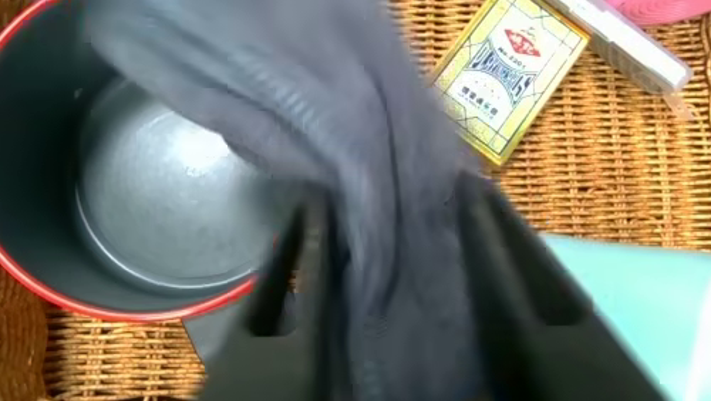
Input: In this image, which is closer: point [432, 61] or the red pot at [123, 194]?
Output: The red pot at [123, 194]
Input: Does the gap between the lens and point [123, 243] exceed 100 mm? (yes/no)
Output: Yes
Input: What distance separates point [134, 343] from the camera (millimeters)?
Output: Around 231 mm
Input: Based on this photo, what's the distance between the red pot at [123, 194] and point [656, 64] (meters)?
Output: Around 0.300 m
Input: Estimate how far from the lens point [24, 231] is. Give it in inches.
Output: Around 7.4 in
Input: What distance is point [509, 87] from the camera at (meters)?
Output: Around 0.253 m
